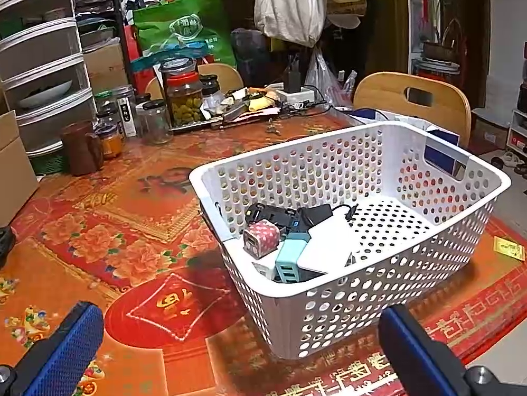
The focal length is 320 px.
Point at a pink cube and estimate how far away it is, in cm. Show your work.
Pixel: (261, 240)
Opposite edges: (253, 223), (269, 253)
Apparent span = √((269 - 253)² + (253 - 223)²) = 34 px
Actual span ≈ 4.2 cm
Depth = focal length · actual span / apparent span = 320 · 4.2 / 34 = 39.5 cm
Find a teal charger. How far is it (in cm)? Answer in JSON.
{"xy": [291, 259], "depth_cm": 35.9}
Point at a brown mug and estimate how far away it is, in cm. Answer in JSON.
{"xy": [81, 149], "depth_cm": 73.9}
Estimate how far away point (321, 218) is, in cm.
42.6
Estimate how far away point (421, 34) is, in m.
2.043
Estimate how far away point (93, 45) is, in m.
1.074
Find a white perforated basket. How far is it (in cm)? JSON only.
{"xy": [451, 173], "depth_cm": 38.5}
